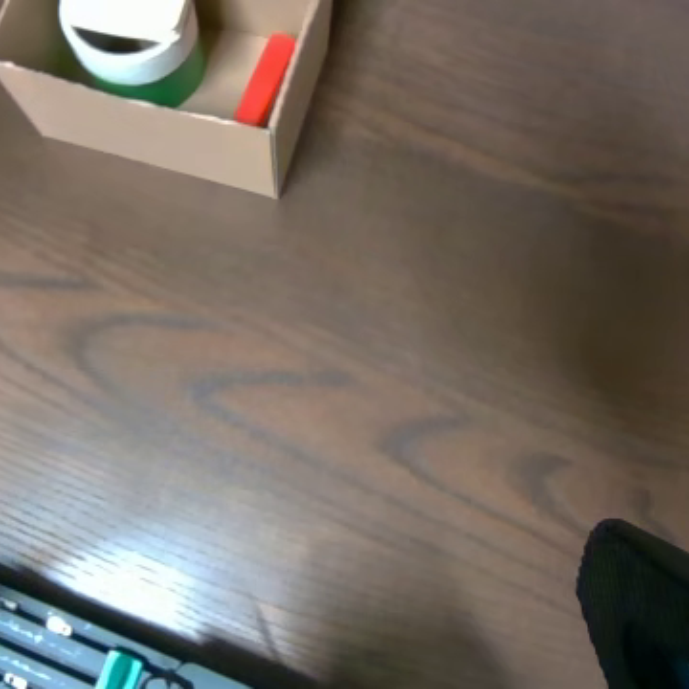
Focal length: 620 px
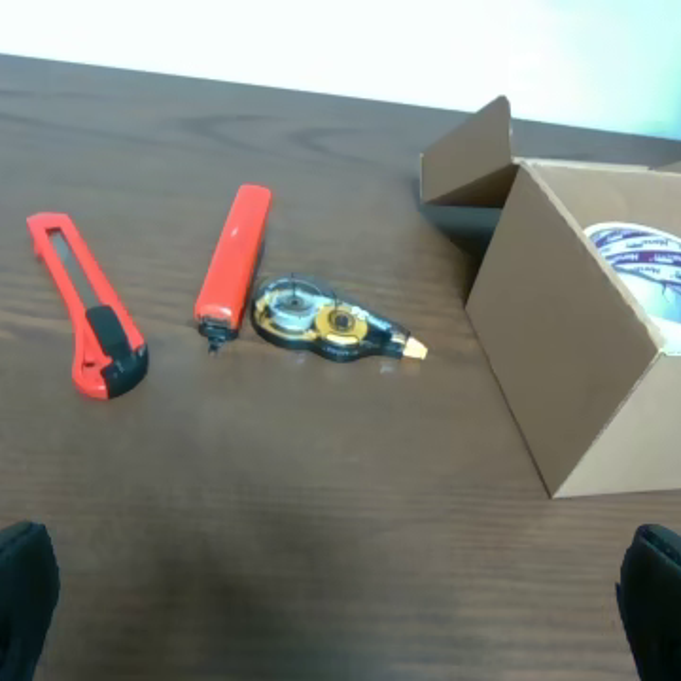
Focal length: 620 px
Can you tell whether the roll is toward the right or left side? Right.
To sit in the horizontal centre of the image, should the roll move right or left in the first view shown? Right.
